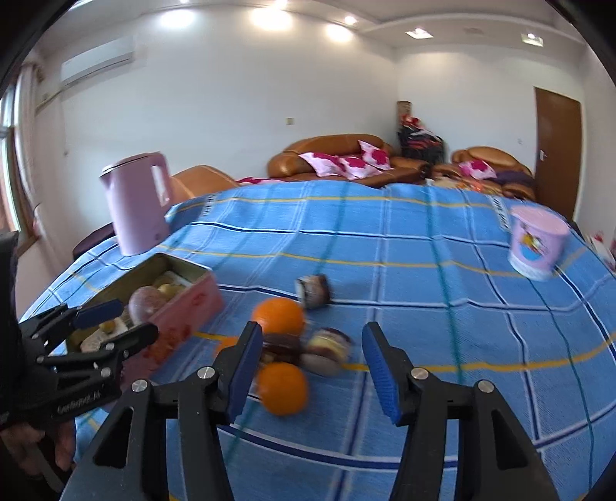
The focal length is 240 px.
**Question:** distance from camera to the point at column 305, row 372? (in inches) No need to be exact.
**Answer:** Roughly 7 in

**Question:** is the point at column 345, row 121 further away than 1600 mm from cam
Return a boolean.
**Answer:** True

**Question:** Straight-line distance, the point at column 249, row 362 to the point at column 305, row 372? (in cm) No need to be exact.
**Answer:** Roughly 10 cm

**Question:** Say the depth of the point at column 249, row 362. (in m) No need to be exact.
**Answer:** Roughly 0.09 m

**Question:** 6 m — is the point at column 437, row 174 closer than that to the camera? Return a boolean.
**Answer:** True

